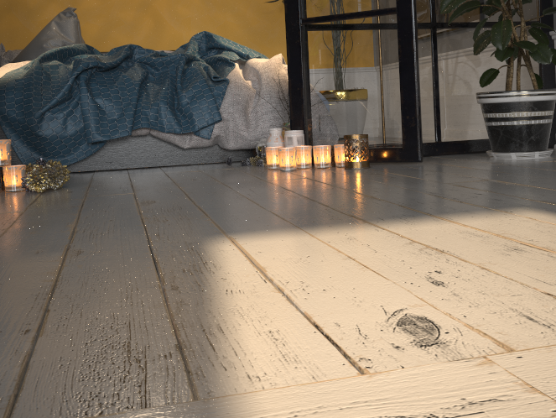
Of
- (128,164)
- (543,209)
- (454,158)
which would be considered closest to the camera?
(543,209)

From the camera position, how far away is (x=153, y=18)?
19.0 ft

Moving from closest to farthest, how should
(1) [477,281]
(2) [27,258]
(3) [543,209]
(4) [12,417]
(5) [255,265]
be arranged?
(4) [12,417] → (1) [477,281] → (5) [255,265] → (2) [27,258] → (3) [543,209]

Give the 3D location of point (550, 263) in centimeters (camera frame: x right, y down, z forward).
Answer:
(42, 8, 113)

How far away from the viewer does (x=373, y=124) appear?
3.20 metres

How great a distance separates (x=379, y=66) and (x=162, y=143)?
124cm

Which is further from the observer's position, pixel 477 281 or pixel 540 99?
pixel 540 99

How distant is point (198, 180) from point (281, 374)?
7.34ft

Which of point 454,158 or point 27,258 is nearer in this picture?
point 27,258

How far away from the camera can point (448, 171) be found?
108 inches

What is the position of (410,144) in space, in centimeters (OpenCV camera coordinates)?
(56, -27, 310)

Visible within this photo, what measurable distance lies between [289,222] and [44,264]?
0.56 metres

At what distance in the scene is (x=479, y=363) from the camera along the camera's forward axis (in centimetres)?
72

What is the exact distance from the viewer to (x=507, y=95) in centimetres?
306

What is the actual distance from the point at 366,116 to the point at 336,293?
7.43ft

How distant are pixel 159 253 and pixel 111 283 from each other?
0.78 feet

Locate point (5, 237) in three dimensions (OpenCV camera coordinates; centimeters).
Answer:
(-60, 6, 171)

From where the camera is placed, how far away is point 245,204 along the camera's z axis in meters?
2.09

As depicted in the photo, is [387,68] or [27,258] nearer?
[27,258]

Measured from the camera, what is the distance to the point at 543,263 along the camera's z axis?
1.14 metres

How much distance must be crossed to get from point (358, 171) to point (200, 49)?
1.73 m

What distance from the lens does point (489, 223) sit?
5.00 feet

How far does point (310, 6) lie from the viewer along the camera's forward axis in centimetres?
329
